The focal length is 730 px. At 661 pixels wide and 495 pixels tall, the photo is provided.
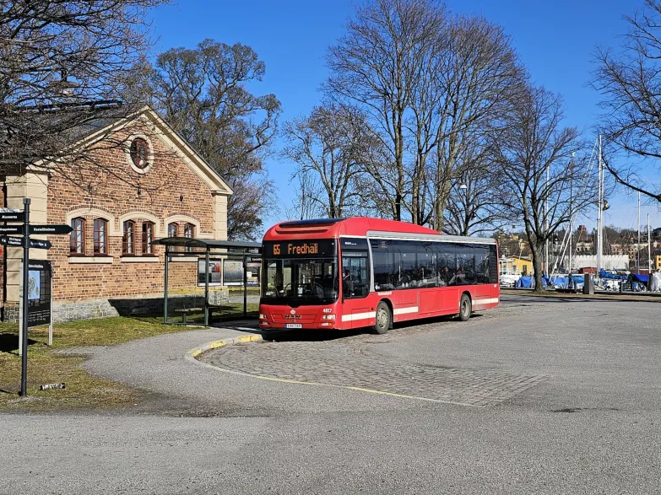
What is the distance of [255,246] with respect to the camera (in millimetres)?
24060

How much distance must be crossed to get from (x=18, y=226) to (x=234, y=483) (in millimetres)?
6949

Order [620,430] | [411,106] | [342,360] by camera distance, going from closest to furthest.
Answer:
1. [620,430]
2. [342,360]
3. [411,106]

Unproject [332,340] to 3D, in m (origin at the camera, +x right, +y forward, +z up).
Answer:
(0.05, 19.33, -2.46)

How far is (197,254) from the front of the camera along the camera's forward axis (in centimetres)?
2102

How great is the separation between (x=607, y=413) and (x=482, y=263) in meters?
18.3

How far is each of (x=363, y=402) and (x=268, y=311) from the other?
31.4 ft

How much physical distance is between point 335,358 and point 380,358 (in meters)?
0.93

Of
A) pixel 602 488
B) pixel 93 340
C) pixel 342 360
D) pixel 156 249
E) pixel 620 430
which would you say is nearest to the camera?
pixel 602 488

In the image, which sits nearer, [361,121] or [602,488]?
[602,488]

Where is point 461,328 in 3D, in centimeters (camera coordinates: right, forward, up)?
(404, 2248, -250)

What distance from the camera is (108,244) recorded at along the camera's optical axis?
2421cm

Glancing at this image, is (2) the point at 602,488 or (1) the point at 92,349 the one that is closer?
(2) the point at 602,488

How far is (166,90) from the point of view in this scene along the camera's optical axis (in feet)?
146

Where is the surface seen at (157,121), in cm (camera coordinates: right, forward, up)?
(-434, 1834, 318)

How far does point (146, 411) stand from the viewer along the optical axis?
922 cm

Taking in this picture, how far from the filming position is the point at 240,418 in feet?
28.3

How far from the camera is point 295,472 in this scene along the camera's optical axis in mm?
6127

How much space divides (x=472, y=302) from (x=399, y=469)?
20.2m

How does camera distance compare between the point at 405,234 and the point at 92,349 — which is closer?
the point at 92,349

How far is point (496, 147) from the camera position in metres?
37.9

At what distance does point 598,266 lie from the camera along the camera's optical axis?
189 feet

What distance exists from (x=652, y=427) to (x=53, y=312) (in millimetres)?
18019
